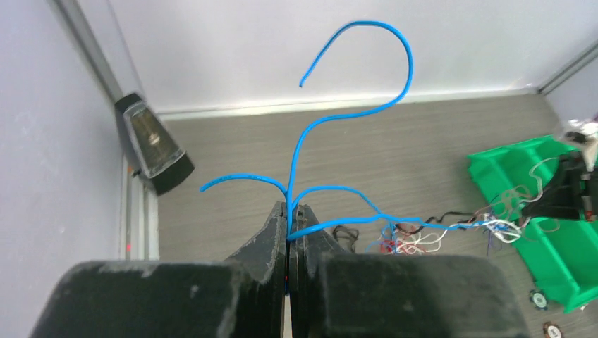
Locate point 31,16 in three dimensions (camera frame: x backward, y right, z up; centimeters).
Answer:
(-36.6, -32.4, 18.6)

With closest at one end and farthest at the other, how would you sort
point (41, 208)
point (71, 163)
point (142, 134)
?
point (41, 208), point (71, 163), point (142, 134)

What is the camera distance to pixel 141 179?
1.886ft

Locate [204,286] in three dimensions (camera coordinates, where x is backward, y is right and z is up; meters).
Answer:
(-0.031, -0.010, -0.012)

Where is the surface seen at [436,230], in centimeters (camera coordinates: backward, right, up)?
(-65.5, 29.7, -13.2)

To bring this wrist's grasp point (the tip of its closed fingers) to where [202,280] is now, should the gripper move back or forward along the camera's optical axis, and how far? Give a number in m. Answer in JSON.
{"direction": "back", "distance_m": 0.117}

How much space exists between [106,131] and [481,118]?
2.996ft

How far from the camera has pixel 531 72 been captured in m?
0.879

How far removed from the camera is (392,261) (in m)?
0.034

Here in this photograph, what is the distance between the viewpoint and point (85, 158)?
473mm

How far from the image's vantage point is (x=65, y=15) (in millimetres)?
439

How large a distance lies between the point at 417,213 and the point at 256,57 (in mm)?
476

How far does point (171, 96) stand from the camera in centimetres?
65.5

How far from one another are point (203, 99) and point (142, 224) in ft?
0.972

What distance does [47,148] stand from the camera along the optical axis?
371mm

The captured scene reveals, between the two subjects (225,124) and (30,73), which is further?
(225,124)

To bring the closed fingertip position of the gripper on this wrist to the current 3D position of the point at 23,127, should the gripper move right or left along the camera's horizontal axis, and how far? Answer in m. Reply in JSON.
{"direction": "left", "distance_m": 0.297}

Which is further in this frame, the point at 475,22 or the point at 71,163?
the point at 475,22

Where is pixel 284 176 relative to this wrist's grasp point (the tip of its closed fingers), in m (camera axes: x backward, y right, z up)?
(-0.505, -0.028, 0.004)

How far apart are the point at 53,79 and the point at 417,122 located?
29.25 inches

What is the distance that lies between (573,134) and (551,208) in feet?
0.452

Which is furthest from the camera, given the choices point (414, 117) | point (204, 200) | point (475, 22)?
point (414, 117)

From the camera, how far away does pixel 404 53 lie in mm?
695

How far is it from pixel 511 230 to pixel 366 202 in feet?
1.061

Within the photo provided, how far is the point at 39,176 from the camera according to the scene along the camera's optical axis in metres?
0.348

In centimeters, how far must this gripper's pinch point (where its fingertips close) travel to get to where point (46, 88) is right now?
41.0

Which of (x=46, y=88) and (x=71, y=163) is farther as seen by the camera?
(x=71, y=163)
